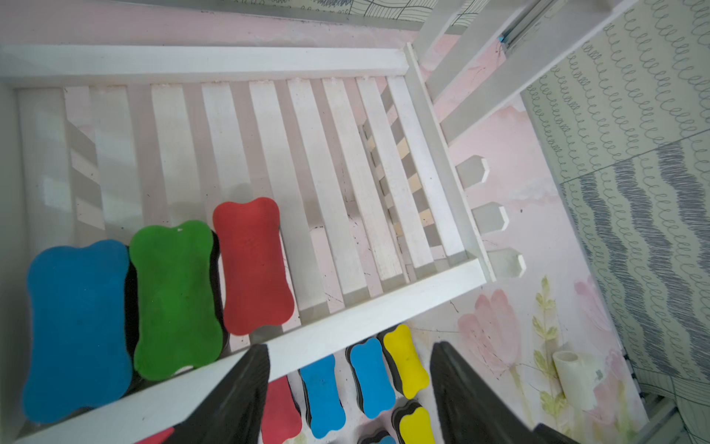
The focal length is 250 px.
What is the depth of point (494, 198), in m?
0.421
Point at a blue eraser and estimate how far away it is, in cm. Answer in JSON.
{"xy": [82, 367], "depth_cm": 11.1}
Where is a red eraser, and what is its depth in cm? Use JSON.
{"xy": [260, 299], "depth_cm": 13.8}
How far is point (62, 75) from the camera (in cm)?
14.4
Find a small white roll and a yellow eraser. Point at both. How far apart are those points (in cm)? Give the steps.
Small white roll: pixel (578, 375), depth ≈ 34.4 cm
Yellow eraser: pixel (410, 376), depth ≈ 28.8 cm
Offset in the image plane ≈ 24.8 cm
Depth offset = 34.4 − 28.8 = 5.6 cm
Straight-line distance = √(offset in the image plane² + depth offset²) = √(24.8² + 5.6²) = 25.4 cm
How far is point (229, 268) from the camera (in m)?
0.137
